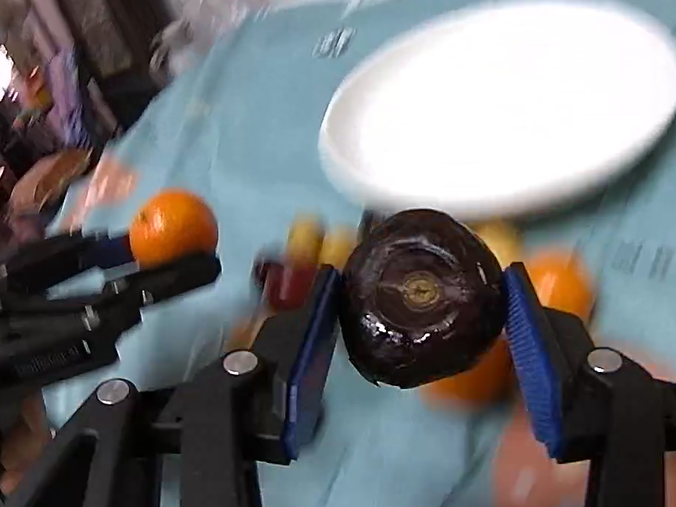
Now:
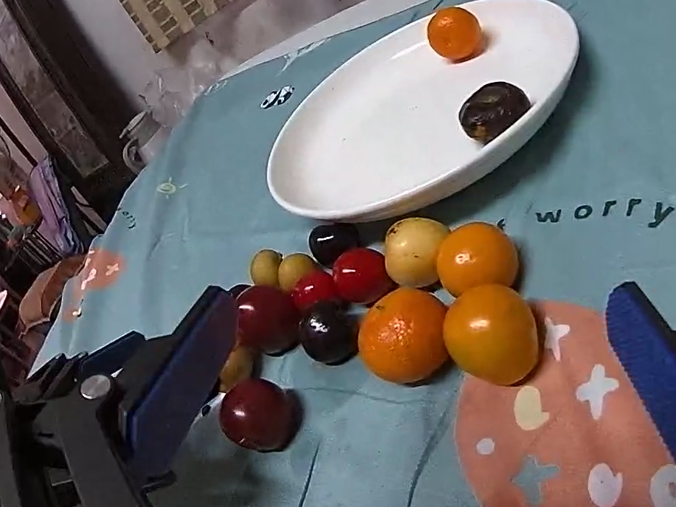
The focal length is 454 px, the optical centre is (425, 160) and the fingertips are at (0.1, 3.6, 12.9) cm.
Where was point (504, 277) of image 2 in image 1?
[580, 306]
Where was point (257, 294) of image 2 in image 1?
[295, 261]
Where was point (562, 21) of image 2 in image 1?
[669, 56]
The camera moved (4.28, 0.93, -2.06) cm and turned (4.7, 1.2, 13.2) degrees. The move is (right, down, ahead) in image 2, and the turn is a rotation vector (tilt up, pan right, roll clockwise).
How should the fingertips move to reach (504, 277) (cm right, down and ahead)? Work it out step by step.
Same point in image 1: (580, 306)
Lens distortion: too large to triangulate
Depth by eye: about 19.4 cm
Right of the camera: about 3.5 cm
Down from the camera: about 5.2 cm
Offset = (right, down, depth) - fingertips = (3.5, 5.2, 19.4) - (0.1, 3.6, 12.9) = (3.4, 1.6, 6.5) cm
Between the fingers? no
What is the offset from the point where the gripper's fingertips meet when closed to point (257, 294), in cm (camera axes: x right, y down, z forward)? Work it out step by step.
Same point in image 1: (295, 261)
Lens distortion: too large to triangulate
Depth by eye: about 24.0 cm
Right of the camera: about -9.7 cm
Down from the camera: about 7.7 cm
Offset = (right, down, depth) - fingertips = (-9.7, 7.7, 24.0) - (0.1, 3.6, 12.9) = (-9.8, 4.1, 11.1) cm
Between the fingers? no
